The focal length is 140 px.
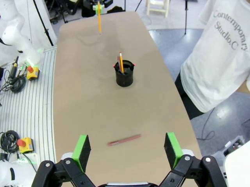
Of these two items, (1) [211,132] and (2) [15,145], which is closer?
(2) [15,145]

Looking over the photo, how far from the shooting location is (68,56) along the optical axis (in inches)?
30.17

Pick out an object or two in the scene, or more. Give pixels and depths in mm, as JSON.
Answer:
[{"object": "yellow emergency-stop box", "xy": [24, 145], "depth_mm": 580}]

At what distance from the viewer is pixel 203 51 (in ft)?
1.854

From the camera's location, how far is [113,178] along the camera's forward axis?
0.481 meters

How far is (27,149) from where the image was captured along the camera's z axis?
591mm

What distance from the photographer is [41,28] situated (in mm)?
1571

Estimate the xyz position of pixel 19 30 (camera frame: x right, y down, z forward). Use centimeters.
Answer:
(-67.9, -43.1, 65.4)

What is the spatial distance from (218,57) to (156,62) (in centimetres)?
32.9

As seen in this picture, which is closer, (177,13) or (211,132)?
(211,132)

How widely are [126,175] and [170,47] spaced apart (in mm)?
2079

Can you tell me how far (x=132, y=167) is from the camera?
0.503 metres

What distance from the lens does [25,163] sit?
57.2cm

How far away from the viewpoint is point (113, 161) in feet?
1.684

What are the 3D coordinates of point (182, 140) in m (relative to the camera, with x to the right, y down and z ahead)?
(0.239, 0.184, 0.544)

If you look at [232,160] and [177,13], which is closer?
[232,160]

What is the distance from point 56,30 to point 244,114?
357.3 centimetres

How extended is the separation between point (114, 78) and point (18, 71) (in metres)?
0.817
